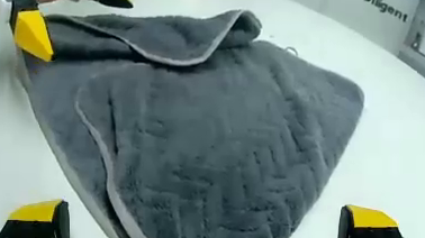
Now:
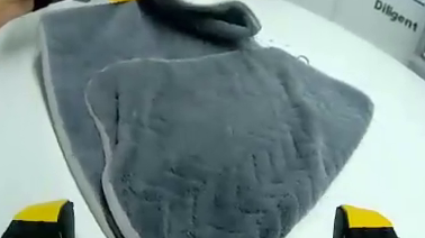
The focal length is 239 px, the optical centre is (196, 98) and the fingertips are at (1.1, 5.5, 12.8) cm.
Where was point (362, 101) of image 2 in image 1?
[353, 90]
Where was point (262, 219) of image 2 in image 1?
[272, 215]
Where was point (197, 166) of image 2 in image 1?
[200, 167]
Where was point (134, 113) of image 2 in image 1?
[131, 118]
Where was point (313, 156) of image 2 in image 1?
[312, 149]
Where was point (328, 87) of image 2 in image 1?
[318, 77]
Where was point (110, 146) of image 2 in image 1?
[110, 154]
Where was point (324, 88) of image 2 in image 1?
[314, 78]
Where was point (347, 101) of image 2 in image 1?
[338, 91]
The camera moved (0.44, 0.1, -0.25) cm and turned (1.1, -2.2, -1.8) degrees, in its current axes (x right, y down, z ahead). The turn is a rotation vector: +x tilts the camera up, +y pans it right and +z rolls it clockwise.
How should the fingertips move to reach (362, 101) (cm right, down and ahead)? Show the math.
In image 1: (353, 90)
Lens distortion: too large to triangulate
Estimated depth ≈ 27.4 cm
Right of the camera ≈ 23.1 cm
Down from the camera ≈ 0.4 cm
Offset = (right, down, depth) - fingertips = (23.1, 0.4, 27.4) - (1.1, 5.5, 12.8) = (22.0, -5.1, 14.6) cm
Would the fingertips close on that exact spot? no
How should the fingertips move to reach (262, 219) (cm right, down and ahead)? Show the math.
In image 1: (272, 215)
Lens distortion: too large to triangulate
Estimated depth ≈ 13.5 cm
Right of the camera ≈ 4.2 cm
Down from the camera ≈ 7.8 cm
Offset = (right, down, depth) - fingertips = (4.2, 7.8, 13.5) - (1.1, 5.5, 12.8) = (3.1, 2.3, 0.7) cm
Would the fingertips close on that exact spot? no
